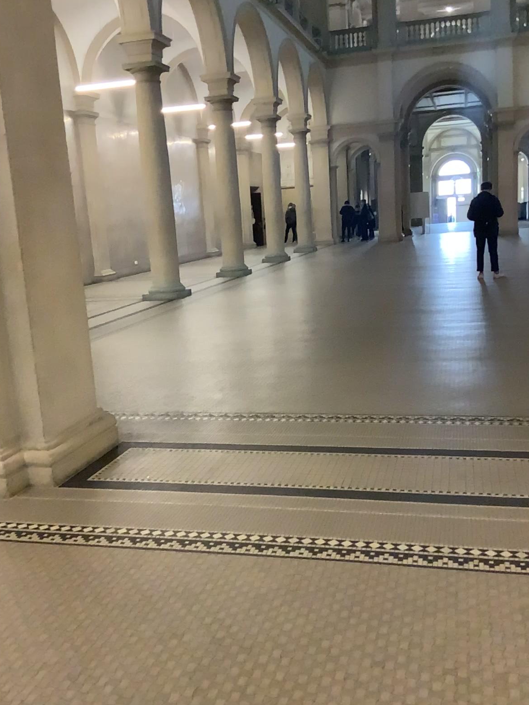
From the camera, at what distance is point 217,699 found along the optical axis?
7.58 feet

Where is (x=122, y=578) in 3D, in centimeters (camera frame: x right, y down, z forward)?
(-61, 97, 312)

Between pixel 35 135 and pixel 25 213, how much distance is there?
47cm

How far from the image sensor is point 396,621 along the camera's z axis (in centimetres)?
265

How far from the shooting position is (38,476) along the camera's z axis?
4.29 meters

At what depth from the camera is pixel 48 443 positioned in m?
4.39

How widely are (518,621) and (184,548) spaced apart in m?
1.51

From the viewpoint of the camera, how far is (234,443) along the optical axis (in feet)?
15.7

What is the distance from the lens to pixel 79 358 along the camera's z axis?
4.79m

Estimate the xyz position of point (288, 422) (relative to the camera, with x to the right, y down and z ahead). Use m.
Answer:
(0.17, 0.49, 5.00)

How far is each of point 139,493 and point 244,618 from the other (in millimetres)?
1494

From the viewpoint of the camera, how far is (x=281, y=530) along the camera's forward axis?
348 cm

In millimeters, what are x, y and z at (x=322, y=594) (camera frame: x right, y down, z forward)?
(231, 965, 2878)

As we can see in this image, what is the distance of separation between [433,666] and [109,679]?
1080 millimetres

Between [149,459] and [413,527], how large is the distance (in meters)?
1.87

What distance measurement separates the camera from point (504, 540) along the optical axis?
320 centimetres

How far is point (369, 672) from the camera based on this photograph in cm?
238
